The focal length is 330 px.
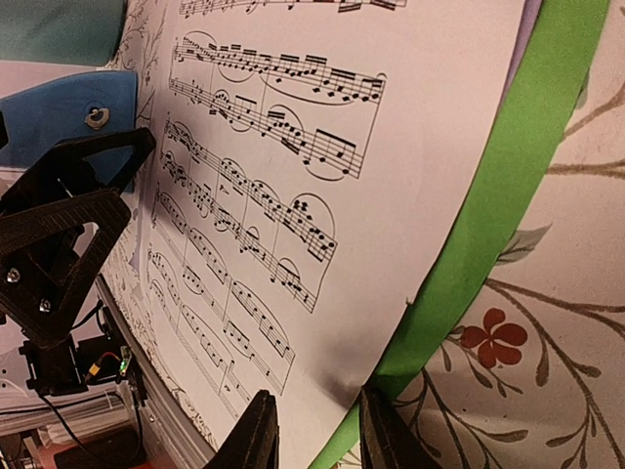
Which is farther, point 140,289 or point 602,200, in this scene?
point 140,289

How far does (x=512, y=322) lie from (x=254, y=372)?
0.378 ft

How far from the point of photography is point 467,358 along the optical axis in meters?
0.071

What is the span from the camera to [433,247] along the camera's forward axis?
7.5 centimetres

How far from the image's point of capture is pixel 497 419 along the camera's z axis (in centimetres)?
6.5

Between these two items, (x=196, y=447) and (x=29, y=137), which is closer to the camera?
(x=29, y=137)

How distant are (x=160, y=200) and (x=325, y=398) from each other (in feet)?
0.517

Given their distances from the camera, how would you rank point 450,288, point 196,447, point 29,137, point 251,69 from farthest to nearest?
point 196,447 → point 29,137 → point 251,69 → point 450,288

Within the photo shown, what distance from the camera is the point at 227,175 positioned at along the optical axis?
0.135m

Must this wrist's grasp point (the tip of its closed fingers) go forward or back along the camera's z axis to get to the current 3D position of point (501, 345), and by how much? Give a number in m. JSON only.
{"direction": "back", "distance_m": 0.029}

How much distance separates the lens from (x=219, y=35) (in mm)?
129

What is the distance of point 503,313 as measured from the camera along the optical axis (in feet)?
0.211

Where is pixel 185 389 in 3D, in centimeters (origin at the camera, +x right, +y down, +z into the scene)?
(-10.0, 12.1, 22.5)

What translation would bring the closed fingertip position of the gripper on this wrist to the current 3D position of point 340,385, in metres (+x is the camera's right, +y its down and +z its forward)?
(0.007, -0.001, 0.009)

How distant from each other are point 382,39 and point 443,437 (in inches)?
4.31

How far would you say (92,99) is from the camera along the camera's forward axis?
201 mm

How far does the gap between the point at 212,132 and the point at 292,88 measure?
5.5 cm

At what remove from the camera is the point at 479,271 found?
0.067 m

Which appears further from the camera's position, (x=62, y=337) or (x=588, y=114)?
(x=62, y=337)

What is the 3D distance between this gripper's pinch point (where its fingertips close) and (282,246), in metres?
0.053

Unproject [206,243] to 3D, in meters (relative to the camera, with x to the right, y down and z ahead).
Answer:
(-0.052, 0.005, 0.156)

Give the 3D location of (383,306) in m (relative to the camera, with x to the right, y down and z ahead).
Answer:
(0.019, 0.020, 0.087)

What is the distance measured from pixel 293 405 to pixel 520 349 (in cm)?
9.3

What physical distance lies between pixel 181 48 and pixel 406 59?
0.481ft

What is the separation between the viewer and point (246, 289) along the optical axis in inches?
5.31

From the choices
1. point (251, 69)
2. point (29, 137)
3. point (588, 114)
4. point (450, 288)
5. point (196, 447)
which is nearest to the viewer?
point (588, 114)

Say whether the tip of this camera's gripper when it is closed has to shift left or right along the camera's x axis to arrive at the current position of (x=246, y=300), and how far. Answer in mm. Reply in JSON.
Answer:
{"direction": "left", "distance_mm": 30}
